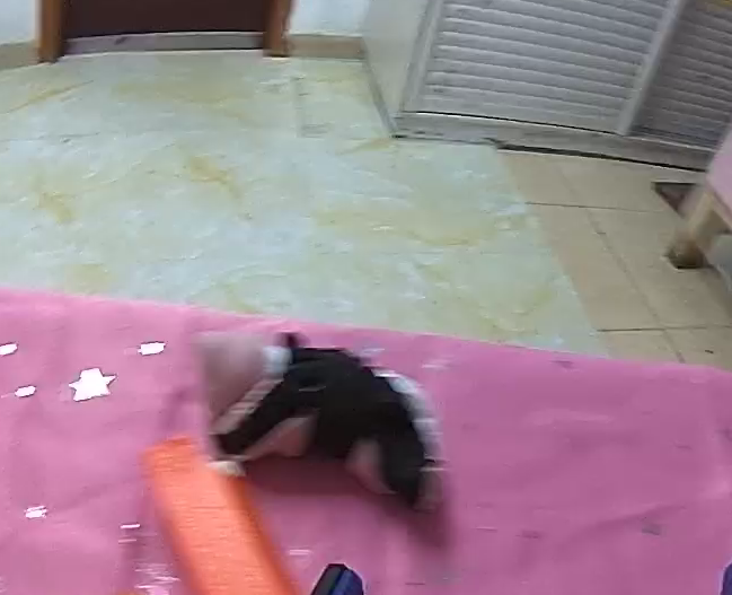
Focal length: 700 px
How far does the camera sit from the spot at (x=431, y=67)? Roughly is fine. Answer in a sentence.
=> The z-distance from the camera to the spot at (x=431, y=67) is 1.9 m.
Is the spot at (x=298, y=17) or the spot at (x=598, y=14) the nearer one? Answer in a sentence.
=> The spot at (x=298, y=17) and the spot at (x=598, y=14) differ in depth, and the closer of them is the spot at (x=598, y=14).
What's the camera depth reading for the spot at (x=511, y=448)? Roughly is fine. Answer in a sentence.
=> The estimated depth of the spot at (x=511, y=448) from the camera is 0.3 m.
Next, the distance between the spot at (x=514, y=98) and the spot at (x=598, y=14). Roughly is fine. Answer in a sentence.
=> A string stretched from the spot at (x=514, y=98) to the spot at (x=598, y=14) would measure 0.4 m.
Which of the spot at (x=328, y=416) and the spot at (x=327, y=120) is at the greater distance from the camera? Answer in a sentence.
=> In this photo, of the spot at (x=328, y=416) and the spot at (x=327, y=120), the more distant one is the spot at (x=327, y=120).
